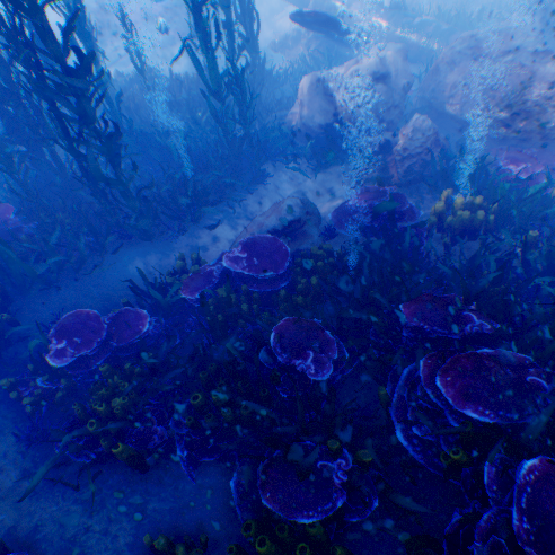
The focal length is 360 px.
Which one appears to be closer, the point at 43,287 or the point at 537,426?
the point at 537,426

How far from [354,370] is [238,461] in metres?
2.06

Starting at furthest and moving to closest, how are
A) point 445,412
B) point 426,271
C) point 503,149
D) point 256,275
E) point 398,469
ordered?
point 503,149 > point 256,275 > point 426,271 > point 398,469 > point 445,412

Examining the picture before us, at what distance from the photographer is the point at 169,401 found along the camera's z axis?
505cm

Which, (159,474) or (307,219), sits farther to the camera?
(307,219)

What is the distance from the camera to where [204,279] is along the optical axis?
6769mm

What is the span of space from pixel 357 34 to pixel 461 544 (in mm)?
13611

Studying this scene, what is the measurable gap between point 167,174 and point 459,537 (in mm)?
8803

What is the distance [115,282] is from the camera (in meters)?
7.66

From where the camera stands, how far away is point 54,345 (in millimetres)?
5601

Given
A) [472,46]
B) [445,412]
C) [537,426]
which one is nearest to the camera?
[537,426]

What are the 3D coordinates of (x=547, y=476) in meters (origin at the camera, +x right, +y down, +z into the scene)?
(1.92, 1.41, 2.39)

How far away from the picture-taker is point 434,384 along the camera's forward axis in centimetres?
354

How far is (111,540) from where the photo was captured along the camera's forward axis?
13.1ft

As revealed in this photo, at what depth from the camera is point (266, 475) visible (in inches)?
145

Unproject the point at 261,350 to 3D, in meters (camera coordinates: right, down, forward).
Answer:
(-0.24, 1.09, 5.25)

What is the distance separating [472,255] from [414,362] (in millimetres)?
2872

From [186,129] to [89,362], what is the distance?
7573mm

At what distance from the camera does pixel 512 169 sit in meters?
7.40

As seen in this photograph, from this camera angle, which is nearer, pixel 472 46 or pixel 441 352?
pixel 441 352

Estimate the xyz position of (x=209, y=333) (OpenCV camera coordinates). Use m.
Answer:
(-1.18, 1.00, 6.27)

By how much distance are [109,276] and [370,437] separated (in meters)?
6.19

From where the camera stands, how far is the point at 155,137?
10.8 m
